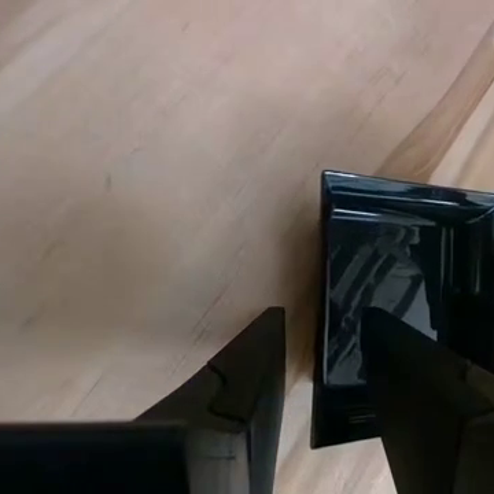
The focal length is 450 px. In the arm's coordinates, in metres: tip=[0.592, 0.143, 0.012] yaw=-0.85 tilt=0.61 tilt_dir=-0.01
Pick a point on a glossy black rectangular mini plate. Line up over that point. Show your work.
Glossy black rectangular mini plate: pixel (409, 297)
Spot straight below the gripper: (320, 321)
Error right in the picture ≈ 0.031 m
Error up in the picture ≈ 0.006 m
Picture right, in the arm's axes = (cos(yaw), sin(yaw)) = (cos(-0.85), sin(-0.85)) = (0.660, -0.751)
Picture up, in the arm's axes = (-sin(yaw), cos(yaw)) = (0.751, 0.660)
Move = error right * picture right + error up * picture up = 0.031 * (0.660, -0.751) + 0.006 * (0.751, 0.660) = (0.025, -0.019) m
New position = tip + move = (0.592, 0.143) + (0.025, -0.019) = (0.617, 0.124) m
Distance to move = sqrt(0.025^2 + (-0.019)^2) = 0.031 m
Lined up already (within 0.02 m)? 0.031 >= 0.02, so no
